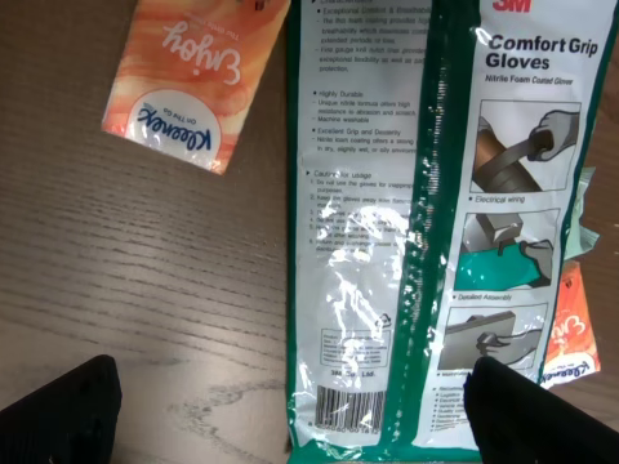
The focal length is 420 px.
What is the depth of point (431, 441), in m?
0.231
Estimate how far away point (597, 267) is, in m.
0.251
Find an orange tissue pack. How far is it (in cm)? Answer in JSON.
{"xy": [201, 40], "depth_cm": 15.6}
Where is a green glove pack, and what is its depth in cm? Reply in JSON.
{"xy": [445, 88], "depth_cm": 17.0}
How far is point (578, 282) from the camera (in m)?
0.212
